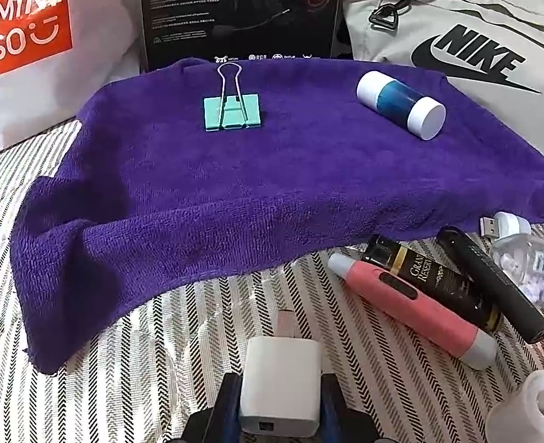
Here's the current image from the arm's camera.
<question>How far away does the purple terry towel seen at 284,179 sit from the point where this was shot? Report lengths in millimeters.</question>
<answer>206 mm</answer>
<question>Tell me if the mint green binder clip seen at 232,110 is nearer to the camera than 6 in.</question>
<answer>nope</answer>
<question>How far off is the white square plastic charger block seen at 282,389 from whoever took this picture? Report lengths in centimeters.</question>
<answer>9.4 cm</answer>
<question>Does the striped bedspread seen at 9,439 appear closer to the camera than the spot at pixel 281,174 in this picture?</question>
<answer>yep</answer>
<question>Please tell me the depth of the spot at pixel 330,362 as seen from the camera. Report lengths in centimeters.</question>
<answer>12.6 cm</answer>
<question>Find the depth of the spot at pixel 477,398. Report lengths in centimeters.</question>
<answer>11.2 cm</answer>
